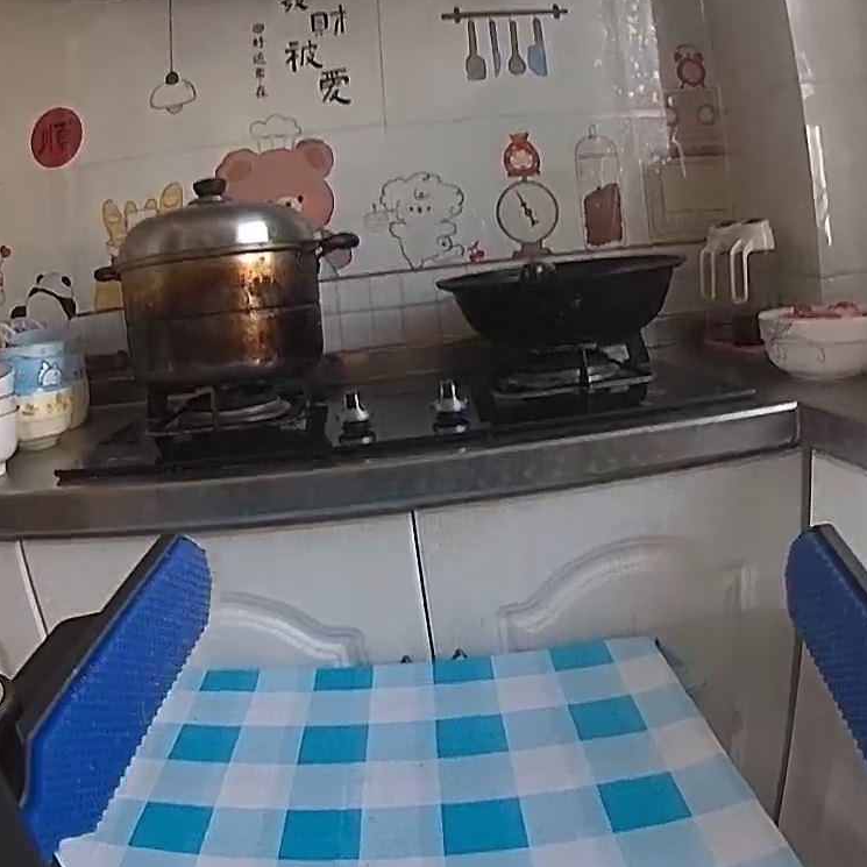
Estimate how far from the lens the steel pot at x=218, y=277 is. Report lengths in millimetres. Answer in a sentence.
The steel pot at x=218, y=277 appears at a camera distance of 748 mm.

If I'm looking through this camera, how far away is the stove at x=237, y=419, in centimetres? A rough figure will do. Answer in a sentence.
The stove at x=237, y=419 has a depth from the camera of 77 cm.

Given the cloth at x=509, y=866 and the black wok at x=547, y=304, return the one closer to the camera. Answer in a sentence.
Out of the cloth at x=509, y=866 and the black wok at x=547, y=304, closest to the camera is the cloth.

